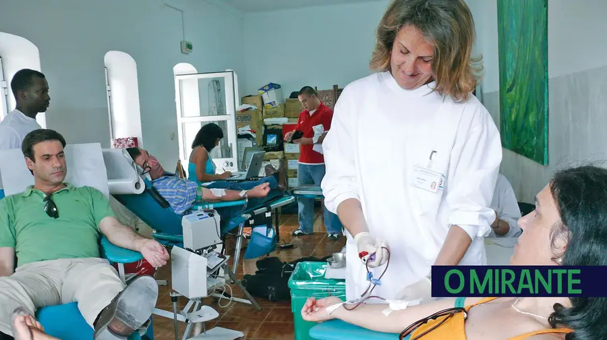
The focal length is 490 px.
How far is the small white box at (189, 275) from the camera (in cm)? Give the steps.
Edge pixels: (189, 250), (189, 298)
Physical span: about 22.3 cm
Span in pixels = 298 - 250 = 48 px
Distance = focal length * physical span / span in pixels = 490 * 22.3 / 48 = 227.6 cm
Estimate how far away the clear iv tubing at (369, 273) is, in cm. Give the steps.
Edge pixels: (359, 250), (353, 309)
Physical span: about 16.1 cm
Span in pixels = sqrt((359 - 353)^2 + (309 - 250)^2) = 59 px
Distance = focal length * physical span / span in pixels = 490 * 16.1 / 59 = 133.7 cm
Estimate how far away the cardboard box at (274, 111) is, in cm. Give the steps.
Edge pixels: (262, 111), (284, 110)
Physical span: about 34.0 cm
Span in pixels = sqrt((284 - 262)^2 + (111 - 110)^2) = 22 px
Distance = focal length * physical span / span in pixels = 490 * 34.0 / 22 = 757.3 cm
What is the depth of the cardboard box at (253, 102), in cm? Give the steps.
Edge pixels: (241, 97), (263, 105)
Physical span: about 37.2 cm
Span in pixels = sqrt((263 - 241)^2 + (105 - 97)^2) = 23 px
Distance = focal length * physical span / span in pixels = 490 * 37.2 / 23 = 792.5 cm
